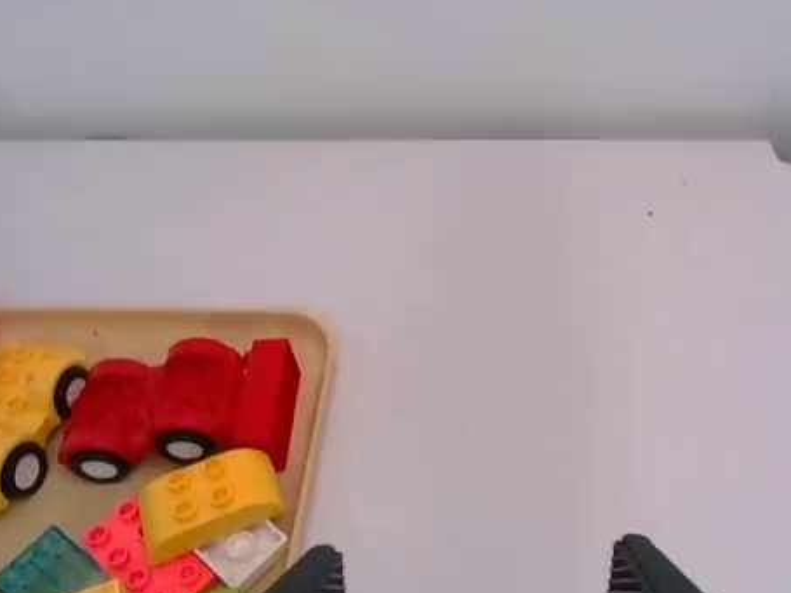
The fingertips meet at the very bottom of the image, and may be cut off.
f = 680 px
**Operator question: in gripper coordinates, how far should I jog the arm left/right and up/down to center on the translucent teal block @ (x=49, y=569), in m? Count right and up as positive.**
-0.185, -0.148

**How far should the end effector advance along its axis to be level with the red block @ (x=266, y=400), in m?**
0.223

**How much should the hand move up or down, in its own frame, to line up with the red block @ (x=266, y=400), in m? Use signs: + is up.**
-0.110

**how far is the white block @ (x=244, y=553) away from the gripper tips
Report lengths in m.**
0.249

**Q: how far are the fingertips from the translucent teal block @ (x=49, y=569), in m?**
0.279

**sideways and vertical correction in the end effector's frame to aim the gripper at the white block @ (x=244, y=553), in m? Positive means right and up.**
-0.106, -0.155

